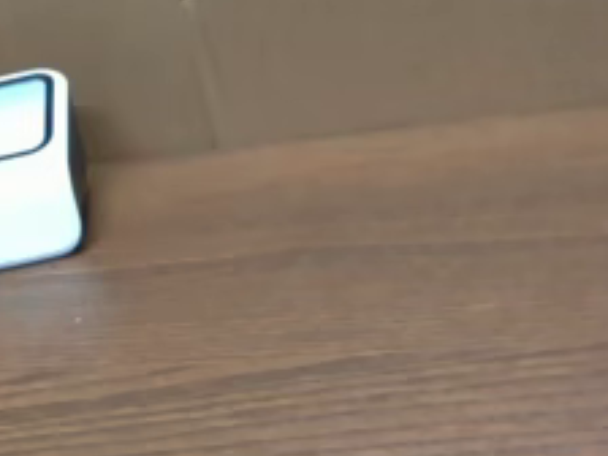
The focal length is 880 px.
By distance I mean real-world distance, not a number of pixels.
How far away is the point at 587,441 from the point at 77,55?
44.5 centimetres

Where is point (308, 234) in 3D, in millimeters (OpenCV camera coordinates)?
(1, 4, 520)

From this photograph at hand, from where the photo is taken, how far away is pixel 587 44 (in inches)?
22.82

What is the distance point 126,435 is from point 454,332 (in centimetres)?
15.7

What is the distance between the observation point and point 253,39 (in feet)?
1.990

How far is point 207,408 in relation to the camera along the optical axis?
0.399m

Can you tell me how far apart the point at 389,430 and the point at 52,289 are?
9.27 inches

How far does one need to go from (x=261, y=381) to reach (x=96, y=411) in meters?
0.079

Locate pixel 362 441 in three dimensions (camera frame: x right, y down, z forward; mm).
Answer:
(23, 86, 366)

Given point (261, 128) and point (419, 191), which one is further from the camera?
point (261, 128)

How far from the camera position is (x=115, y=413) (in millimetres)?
405

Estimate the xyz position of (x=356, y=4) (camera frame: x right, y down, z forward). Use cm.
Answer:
(3.4, -14.9, 58.5)

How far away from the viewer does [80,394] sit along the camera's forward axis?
0.421 metres

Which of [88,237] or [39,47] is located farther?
[39,47]

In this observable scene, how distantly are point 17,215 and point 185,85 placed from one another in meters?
0.168

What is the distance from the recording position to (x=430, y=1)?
1.894 ft

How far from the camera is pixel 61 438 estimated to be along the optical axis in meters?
0.395

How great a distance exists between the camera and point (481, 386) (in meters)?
0.382

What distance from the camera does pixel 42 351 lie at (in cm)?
45.9

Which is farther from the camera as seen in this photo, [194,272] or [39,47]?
[39,47]

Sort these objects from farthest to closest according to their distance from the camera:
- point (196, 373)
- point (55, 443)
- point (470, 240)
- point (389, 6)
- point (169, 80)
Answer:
point (169, 80) > point (389, 6) > point (470, 240) > point (196, 373) > point (55, 443)

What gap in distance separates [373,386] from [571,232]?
0.152 metres

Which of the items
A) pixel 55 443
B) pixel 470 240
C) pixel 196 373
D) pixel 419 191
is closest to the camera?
pixel 55 443
